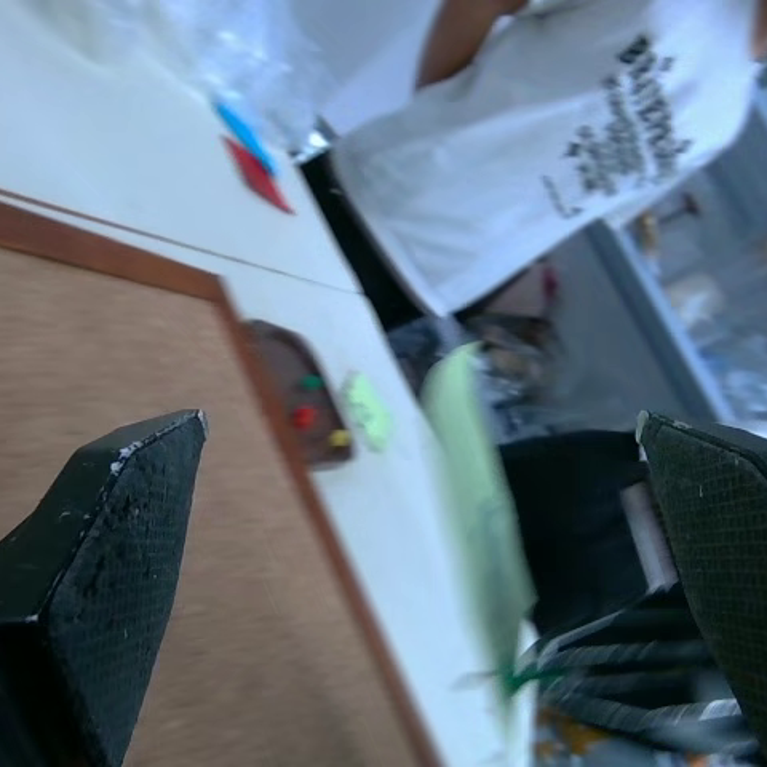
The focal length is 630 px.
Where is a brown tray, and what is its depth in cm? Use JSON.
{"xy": [285, 352], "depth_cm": 36.8}
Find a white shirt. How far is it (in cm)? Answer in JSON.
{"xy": [593, 103], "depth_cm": 91.2}
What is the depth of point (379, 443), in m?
0.47
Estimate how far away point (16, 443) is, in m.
0.16
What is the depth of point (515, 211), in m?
1.00
